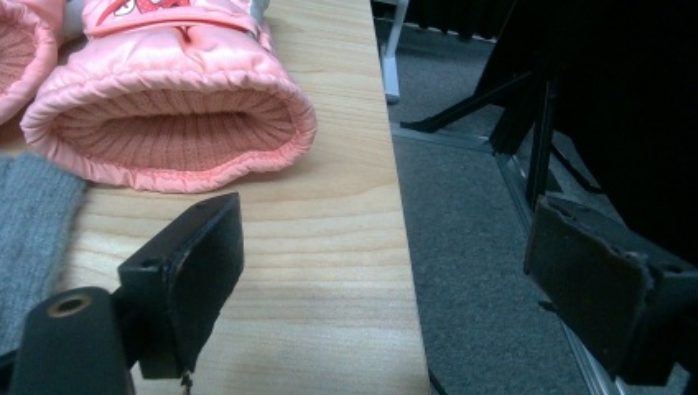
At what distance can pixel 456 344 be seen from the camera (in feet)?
2.524

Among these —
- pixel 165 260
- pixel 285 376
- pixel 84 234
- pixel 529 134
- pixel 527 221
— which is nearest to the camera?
pixel 165 260

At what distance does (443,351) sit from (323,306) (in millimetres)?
722

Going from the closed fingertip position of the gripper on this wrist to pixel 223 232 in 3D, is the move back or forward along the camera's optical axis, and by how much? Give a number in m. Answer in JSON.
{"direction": "back", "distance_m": 0.029}

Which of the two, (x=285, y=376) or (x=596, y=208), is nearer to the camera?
(x=285, y=376)

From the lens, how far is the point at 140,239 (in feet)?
0.436

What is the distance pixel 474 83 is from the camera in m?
1.659

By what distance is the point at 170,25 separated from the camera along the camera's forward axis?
0.139m

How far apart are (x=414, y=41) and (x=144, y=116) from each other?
6.400 feet

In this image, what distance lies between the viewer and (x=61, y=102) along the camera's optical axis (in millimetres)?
109

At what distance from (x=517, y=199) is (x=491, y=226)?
160 millimetres

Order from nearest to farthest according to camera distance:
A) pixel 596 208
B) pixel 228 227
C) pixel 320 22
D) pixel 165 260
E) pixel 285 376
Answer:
pixel 165 260, pixel 228 227, pixel 285 376, pixel 320 22, pixel 596 208

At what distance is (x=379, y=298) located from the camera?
13.4 cm

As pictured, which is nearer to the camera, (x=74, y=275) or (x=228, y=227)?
(x=228, y=227)

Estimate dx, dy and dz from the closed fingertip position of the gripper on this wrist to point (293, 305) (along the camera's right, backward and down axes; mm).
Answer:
(-28, -14, 32)

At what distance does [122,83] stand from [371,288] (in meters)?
0.108

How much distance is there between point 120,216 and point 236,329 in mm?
66

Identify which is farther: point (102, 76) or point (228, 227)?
point (102, 76)

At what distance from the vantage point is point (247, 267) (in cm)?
13.3

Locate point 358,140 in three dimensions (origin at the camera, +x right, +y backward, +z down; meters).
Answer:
(0.005, -0.199, -0.031)

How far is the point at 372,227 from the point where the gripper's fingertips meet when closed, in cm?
4.5

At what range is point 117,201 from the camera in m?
0.142

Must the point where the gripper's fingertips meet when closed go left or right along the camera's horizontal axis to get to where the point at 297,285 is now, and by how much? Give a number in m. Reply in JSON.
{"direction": "left", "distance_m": 0.028}

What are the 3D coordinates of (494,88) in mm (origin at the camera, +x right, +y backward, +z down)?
(480, -1170, -358)

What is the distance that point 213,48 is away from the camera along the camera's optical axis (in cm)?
12.7

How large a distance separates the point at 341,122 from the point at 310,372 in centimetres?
13.8

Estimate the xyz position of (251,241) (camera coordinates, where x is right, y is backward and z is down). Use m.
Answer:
(-0.038, -0.141, 0.017)
